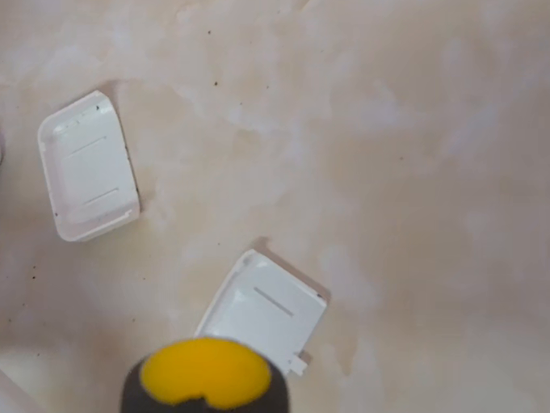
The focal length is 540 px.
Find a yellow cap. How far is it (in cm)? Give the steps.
Pixel: (211, 369)
Endpoints: (142, 366), (270, 379)
Apparent size = sqrt((270 - 142)**2 + (379 - 366)**2) = 129 px
True size ~ 1.9 cm
Depth = focal length * true size / apparent size = 540 * 1.9 / 129 = 8.0 cm
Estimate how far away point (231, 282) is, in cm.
20.8
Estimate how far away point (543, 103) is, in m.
0.178
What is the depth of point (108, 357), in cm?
22.5
